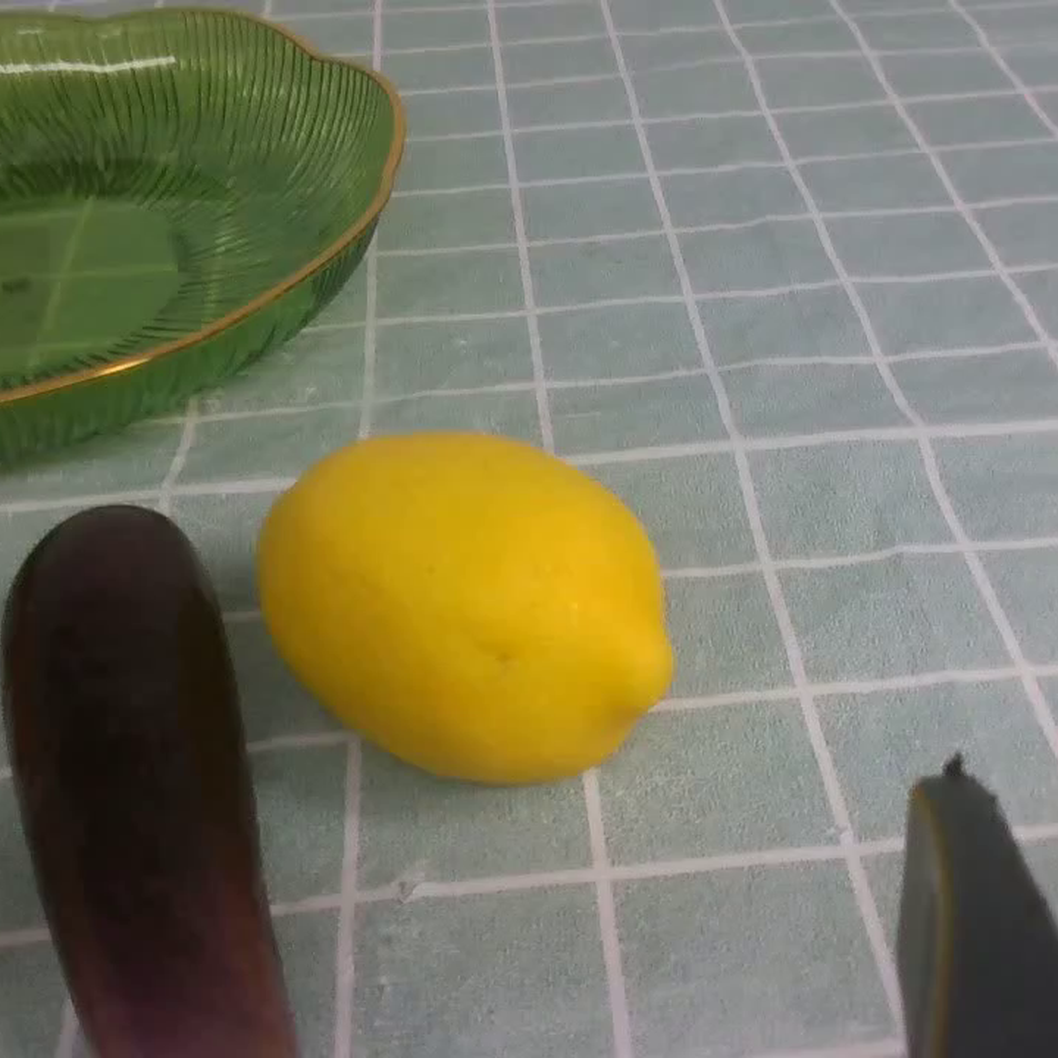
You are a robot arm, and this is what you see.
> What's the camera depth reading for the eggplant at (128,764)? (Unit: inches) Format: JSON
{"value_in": 8.6}
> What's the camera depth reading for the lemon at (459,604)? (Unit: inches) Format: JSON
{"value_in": 9.3}
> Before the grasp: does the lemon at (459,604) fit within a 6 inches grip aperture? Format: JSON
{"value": true}
